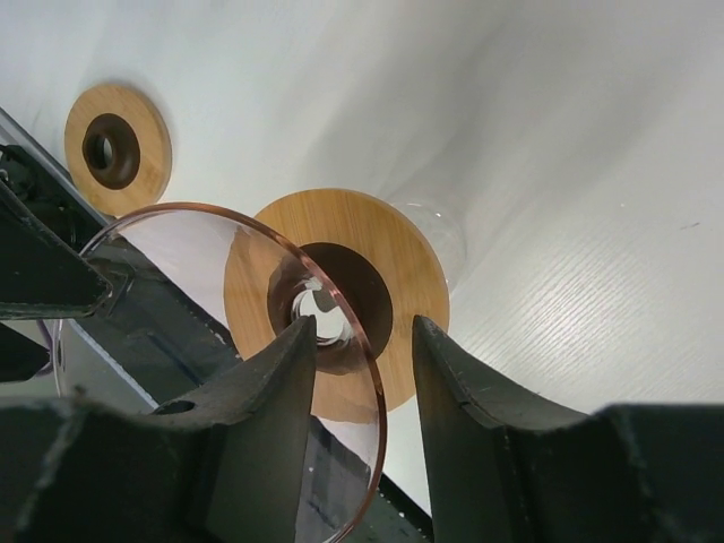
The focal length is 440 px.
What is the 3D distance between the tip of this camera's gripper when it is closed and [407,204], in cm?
20.8

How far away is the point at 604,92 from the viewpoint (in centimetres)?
28.4

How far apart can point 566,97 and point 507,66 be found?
0.045 meters

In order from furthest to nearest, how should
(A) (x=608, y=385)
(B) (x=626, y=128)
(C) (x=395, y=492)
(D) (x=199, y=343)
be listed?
(D) (x=199, y=343)
(C) (x=395, y=492)
(A) (x=608, y=385)
(B) (x=626, y=128)

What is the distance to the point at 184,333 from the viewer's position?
0.435 metres

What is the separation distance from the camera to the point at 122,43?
1.301 feet

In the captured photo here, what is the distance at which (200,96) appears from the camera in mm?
382

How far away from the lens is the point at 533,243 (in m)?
0.318

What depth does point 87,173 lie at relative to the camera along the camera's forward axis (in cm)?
42.6

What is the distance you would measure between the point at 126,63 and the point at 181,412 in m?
0.437

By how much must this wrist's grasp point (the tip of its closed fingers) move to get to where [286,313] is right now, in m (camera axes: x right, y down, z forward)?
(-0.040, 0.003, 0.078)

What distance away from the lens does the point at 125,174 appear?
405mm

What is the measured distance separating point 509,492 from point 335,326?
17.2 cm

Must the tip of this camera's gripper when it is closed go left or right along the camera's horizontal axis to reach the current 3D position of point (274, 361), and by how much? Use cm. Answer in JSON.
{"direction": "left", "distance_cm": 2.0}

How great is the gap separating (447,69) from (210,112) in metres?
0.205

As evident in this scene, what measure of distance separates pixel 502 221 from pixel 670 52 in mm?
141

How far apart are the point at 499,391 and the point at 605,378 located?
0.286 meters

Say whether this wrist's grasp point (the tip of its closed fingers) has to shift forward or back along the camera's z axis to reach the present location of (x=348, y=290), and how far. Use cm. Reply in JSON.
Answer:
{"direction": "forward", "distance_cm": 6.7}

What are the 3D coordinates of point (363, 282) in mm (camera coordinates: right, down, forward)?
(-2, 4, 214)

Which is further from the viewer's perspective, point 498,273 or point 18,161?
point 18,161

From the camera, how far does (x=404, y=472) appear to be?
1.291 ft

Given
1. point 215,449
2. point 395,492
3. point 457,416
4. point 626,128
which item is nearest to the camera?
point 215,449

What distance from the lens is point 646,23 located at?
27.0cm

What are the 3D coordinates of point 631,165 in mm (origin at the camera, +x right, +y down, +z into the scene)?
(174, -71, 288)

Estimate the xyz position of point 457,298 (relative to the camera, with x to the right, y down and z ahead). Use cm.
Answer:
(7.0, 1.8, 34.4)

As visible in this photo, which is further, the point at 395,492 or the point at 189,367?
the point at 189,367
